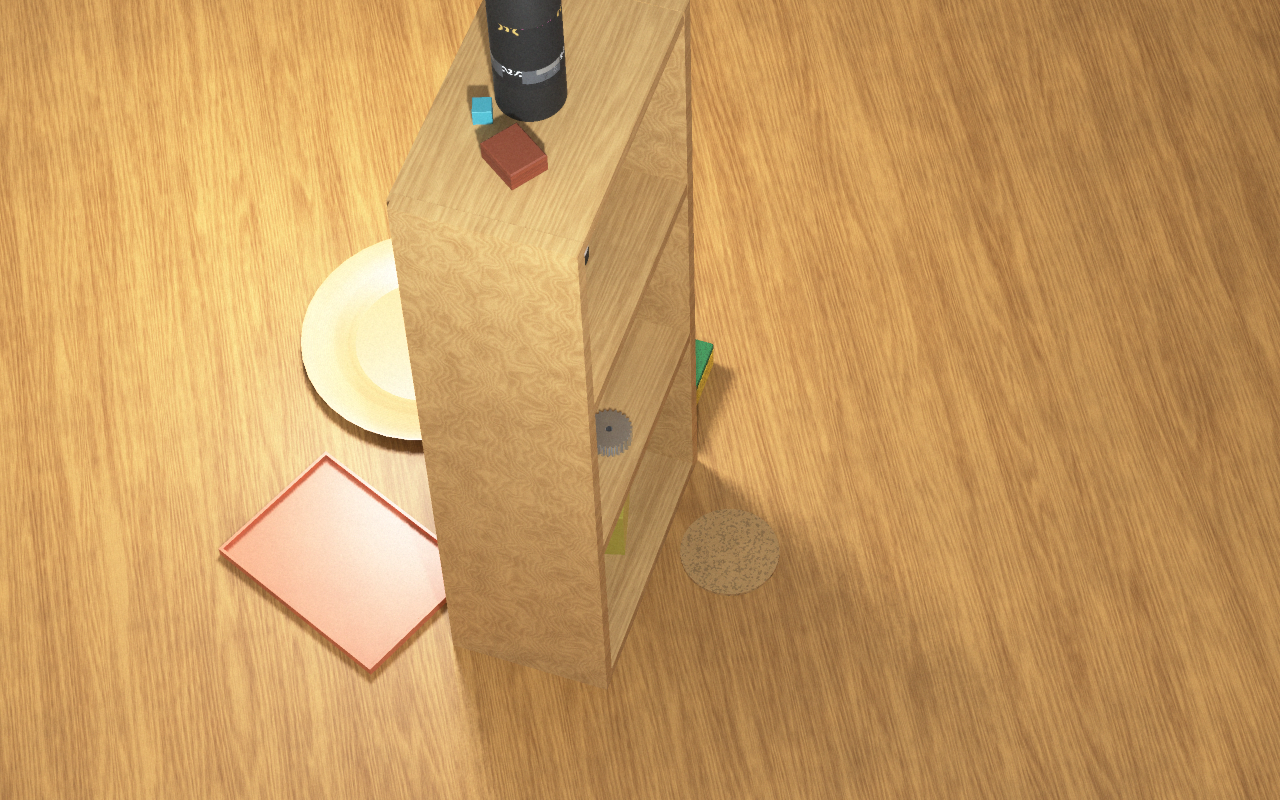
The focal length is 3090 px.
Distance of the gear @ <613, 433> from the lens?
About 2.89 metres from the camera.
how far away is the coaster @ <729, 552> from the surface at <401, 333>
~0.44 metres
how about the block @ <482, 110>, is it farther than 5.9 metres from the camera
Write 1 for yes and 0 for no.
0
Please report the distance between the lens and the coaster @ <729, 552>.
Its depth is about 3.12 metres.
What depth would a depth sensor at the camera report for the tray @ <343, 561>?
Roughly 3.13 metres.
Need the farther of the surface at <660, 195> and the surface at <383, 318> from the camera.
Farther: the surface at <383, 318>
